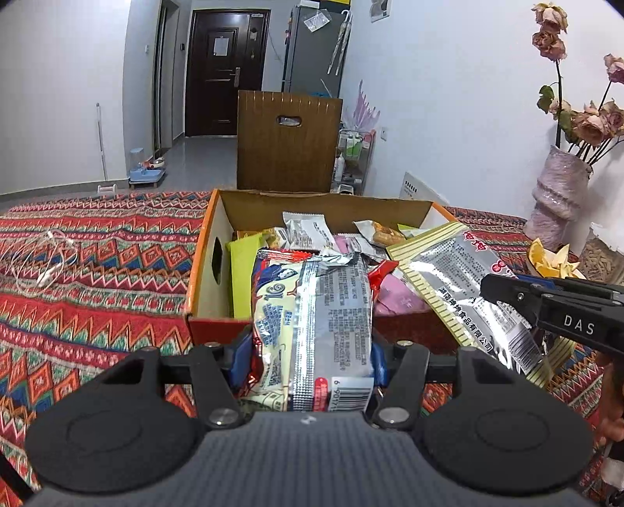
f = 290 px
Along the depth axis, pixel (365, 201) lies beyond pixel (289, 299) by 27.2 cm.
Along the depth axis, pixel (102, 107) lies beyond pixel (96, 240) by 142.6 cm.
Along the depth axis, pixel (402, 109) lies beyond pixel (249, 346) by 132.7 cm.
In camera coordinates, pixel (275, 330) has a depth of 12.3 cm.
